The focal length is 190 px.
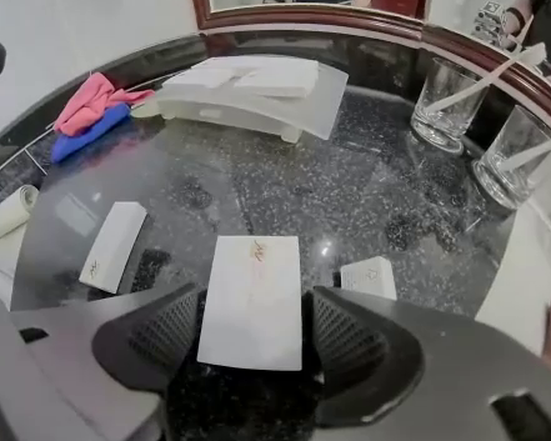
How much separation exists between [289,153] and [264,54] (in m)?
0.25

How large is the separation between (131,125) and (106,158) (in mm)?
79

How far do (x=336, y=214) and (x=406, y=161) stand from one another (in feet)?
0.37

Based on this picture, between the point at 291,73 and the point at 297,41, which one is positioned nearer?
the point at 291,73

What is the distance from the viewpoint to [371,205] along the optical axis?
14.9 centimetres

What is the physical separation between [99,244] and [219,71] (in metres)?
0.25

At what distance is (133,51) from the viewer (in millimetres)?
204

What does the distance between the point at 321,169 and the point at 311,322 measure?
0.13 metres

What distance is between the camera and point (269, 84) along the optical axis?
163 mm

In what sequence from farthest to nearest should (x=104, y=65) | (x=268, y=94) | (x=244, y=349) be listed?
1. (x=104, y=65)
2. (x=268, y=94)
3. (x=244, y=349)

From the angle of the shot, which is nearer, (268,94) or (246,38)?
(268,94)

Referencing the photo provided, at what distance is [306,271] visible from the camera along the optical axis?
12.3 cm

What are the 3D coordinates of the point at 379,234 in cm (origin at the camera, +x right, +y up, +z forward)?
(7.8, -1.2, 13.5)

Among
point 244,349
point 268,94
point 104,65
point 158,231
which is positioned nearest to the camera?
point 244,349

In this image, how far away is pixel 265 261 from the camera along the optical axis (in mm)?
109

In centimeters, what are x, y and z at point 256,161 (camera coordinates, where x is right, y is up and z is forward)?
(-1.8, 5.6, 17.5)

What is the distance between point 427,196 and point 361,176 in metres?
0.07

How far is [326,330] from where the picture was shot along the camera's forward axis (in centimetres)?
8.9

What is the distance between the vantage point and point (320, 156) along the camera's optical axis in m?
0.18

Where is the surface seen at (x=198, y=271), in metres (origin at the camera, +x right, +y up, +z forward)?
(-0.051, -0.036, 0.121)

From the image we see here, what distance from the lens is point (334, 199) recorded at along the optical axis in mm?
152

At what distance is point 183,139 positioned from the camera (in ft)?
0.65

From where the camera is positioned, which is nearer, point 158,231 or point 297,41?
point 158,231
